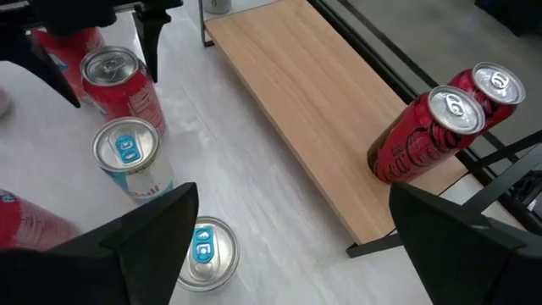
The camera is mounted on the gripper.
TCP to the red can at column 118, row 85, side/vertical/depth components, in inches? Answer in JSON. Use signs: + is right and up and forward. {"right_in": -6.5, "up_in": 0.9, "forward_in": 7.2}
